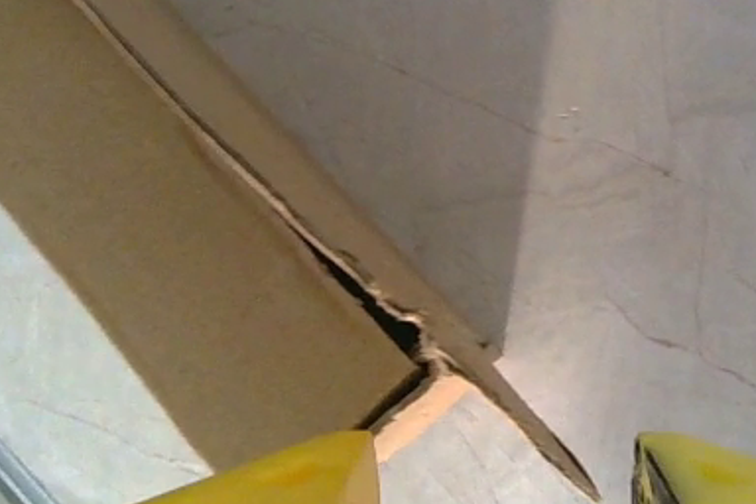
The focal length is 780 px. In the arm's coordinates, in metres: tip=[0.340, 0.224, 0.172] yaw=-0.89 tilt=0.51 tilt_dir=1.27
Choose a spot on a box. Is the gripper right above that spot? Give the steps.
Box: pixel (270, 317)
Going straight down, the gripper lands at: (649, 270)
Error right in the picture ≈ -0.051 m
Error up in the picture ≈ 0.010 m (measured in the arm's xy plane; from this camera angle, the point appears below the landing spot)
Picture right, in the arm's axes = (cos(yaw), sin(yaw)) = (cos(-0.89), sin(-0.89)) = (0.629, -0.777)
Picture up, in the arm's axes = (-sin(yaw), cos(yaw)) = (0.777, 0.629)
Move = error right · picture right + error up · picture up = -0.051 · (0.629, -0.777) + 0.010 · (0.777, 0.629) = (-0.024, 0.046) m
New position = tip + move = (0.340, 0.224) + (-0.024, 0.046) = (0.316, 0.270) m
Distance to move = √((-0.024)² + 0.046²) = 0.052 m
Lined up (within 0.02 m)? 0.052 ≥ 0.02, so no
